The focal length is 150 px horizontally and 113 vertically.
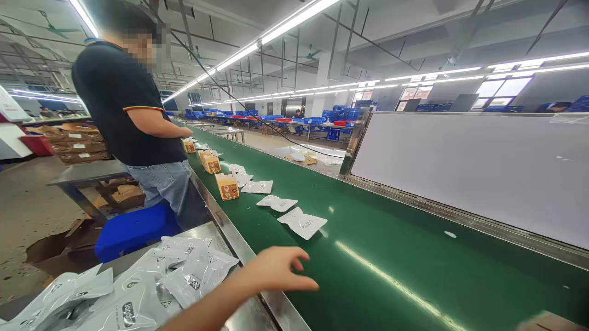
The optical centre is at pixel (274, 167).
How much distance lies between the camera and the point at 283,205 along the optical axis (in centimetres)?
54.9

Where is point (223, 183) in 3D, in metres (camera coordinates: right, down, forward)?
(-0.205, 0.086, 0.589)

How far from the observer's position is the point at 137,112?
0.543m

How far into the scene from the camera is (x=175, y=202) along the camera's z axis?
89.0 centimetres

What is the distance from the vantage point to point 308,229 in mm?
440

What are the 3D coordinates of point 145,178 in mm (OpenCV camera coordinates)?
(-683, 75, 772)

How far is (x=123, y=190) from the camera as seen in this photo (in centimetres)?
177.6

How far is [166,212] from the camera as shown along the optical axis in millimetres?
936

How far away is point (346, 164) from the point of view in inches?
32.13

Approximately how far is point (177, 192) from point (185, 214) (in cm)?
21.9

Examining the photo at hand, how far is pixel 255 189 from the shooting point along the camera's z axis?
2.251ft

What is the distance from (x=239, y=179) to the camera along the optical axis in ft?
2.580

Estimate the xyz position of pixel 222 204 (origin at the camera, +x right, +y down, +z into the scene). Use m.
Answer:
(-0.214, 0.206, 0.611)

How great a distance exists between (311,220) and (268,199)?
193 mm
